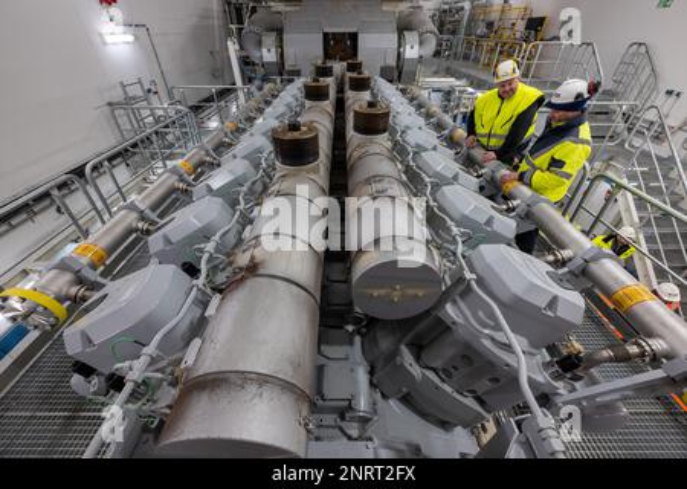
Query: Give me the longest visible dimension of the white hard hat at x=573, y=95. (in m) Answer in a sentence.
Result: The estimate for the length of the white hard hat at x=573, y=95 is 0.32 meters.
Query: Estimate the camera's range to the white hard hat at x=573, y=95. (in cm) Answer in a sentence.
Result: Looking through the camera, the white hard hat at x=573, y=95 is about 208 centimeters away.
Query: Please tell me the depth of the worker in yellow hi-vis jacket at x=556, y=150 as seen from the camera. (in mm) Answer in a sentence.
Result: Relative to the camera, the worker in yellow hi-vis jacket at x=556, y=150 sits at a depth of 2136 millimeters.
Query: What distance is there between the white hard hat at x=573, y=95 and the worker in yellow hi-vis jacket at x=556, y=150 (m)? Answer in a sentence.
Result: The white hard hat at x=573, y=95 and the worker in yellow hi-vis jacket at x=556, y=150 sit about 0.31 meters from each other.
